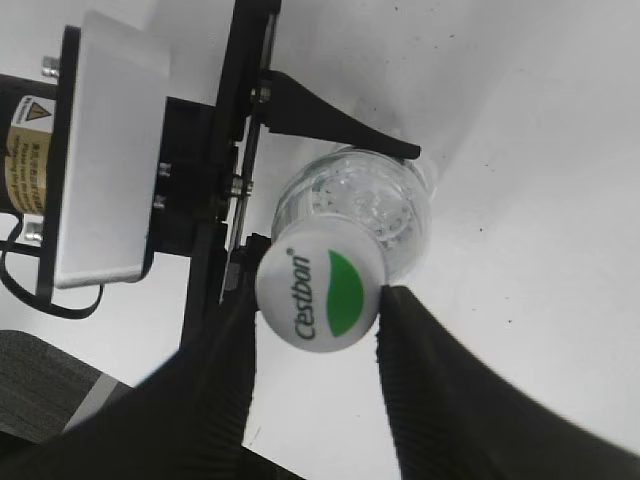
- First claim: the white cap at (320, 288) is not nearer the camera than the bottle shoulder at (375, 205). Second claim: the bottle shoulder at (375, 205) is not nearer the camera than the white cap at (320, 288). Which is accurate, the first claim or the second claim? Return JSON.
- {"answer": "the second claim"}
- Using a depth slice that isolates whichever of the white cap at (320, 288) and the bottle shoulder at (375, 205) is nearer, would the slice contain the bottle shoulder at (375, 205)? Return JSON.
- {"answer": "no"}
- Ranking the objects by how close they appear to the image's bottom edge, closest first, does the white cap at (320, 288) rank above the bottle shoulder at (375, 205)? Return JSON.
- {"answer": "yes"}
